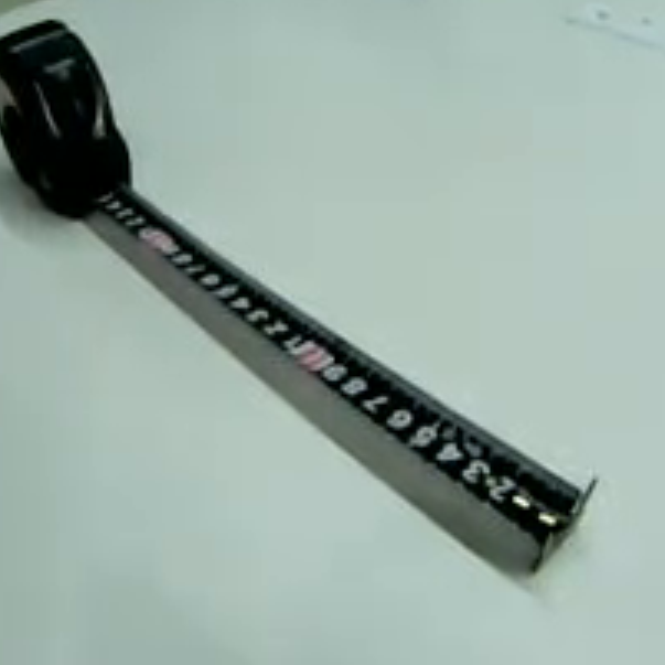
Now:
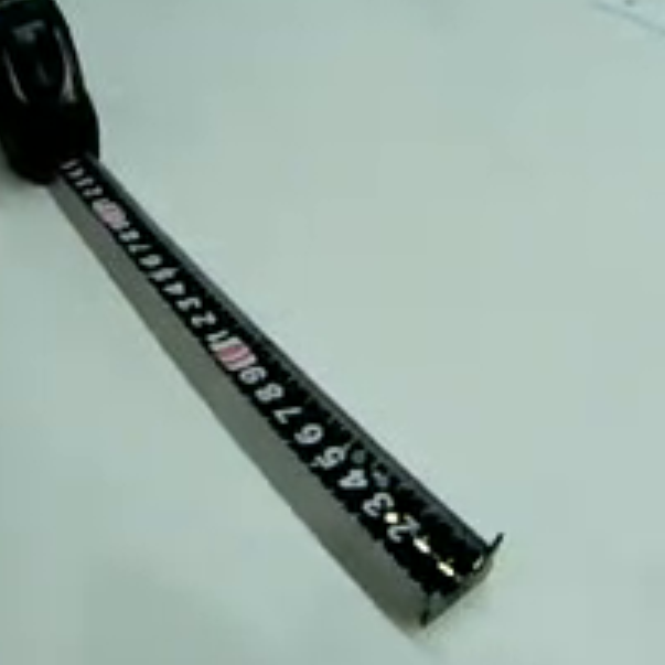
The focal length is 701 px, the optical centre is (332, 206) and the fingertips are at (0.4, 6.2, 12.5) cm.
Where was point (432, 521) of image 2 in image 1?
[527, 478]
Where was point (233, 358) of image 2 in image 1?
[313, 360]
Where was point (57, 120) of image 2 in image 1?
[91, 155]
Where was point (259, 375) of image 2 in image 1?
[340, 372]
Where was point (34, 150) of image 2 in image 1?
[68, 185]
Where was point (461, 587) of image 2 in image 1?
[562, 533]
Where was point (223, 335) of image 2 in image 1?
[298, 341]
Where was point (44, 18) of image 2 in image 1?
[74, 55]
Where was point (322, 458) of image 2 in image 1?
[416, 438]
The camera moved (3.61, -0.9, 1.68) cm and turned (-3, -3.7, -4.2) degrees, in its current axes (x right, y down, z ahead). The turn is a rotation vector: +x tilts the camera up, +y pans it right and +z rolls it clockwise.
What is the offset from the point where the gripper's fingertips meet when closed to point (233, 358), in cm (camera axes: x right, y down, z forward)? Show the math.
Same point in image 1: (313, 360)
Lens distortion: small
Without the rotation = (313, 360) rotated by (3, 3.7, 4.2) degrees = (348, 322)
Parallax in x = 348 - 233 = 115 px
Pixels from centre = 348 - 332 = 16 px
Depth = (focal length * move right - pixels from centre * move ahead) / parallax = (701 * 3.61 - 16 * 1.68) / 115 = (2530.61 - 26.88) / 115 = 2503.73 / 115 = 21.8 cm
Right of the camera ≈ -3.2 cm
Down from the camera ≈ 4.8 cm
From the fingertips = (right, down, depth) - fingertips = (-3.2, 4.8, 21.8) - (0.4, 6.2, 12.5) = (-3.6, -1.4, 9.3) cm
Would closing now pinch that exact spot? no
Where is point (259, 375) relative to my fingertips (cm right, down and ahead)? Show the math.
Same point in image 1: (340, 372)
Lens distortion: small
Without the rotation = (340, 372) rotated by (3, 3.7, 4.2) degrees = (374, 336)
Parallax in x = 374 - 259 = 115 px
Pixels from centre = 374 - 332 = 42 px
Depth = (focal length * move right - pixels from centre * move ahead) / parallax = (701 * 3.61 - 42 * 1.68) / 115 = (2530.61 - 70.56) / 115 = 2460.05 / 115 = 21.4 cm
Right of the camera ≈ -2.3 cm
Down from the camera ≈ 5.3 cm
From the fingertips = (right, down, depth) - fingertips = (-2.3, 5.3, 21.4) - (0.4, 6.2, 12.5) = (-2.7, -0.9, 8.9) cm
Would closing now pinch that exact spot? no
